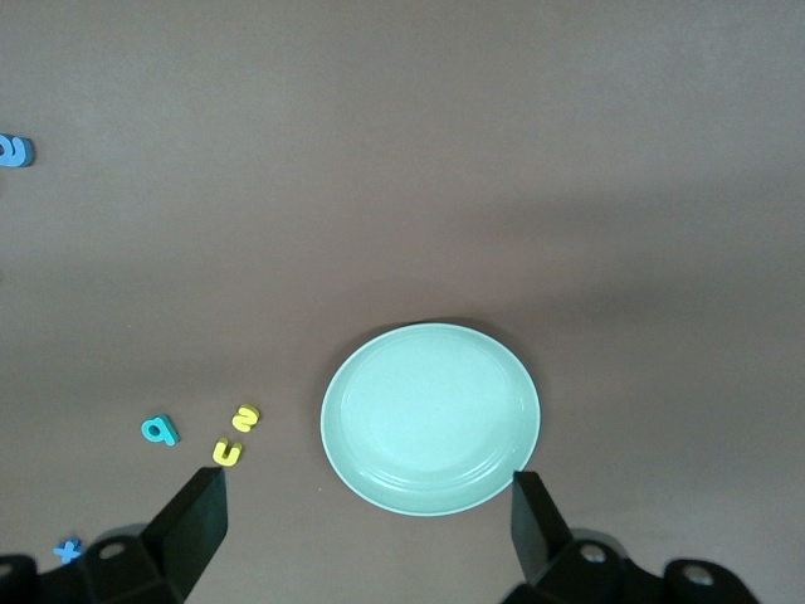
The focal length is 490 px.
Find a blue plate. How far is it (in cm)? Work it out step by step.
Pixel: (432, 408)
Opposite edges: (321, 419), (538, 419)
Size in the image = 538 - 321 = 217 px
Real size ~ 19.5 cm
Distance from the camera = focal length * real size / size in the image = 490 * 19.5 / 217 = 44.0 cm
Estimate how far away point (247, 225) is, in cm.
40.6
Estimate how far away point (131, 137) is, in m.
0.38
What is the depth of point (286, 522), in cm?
50.1
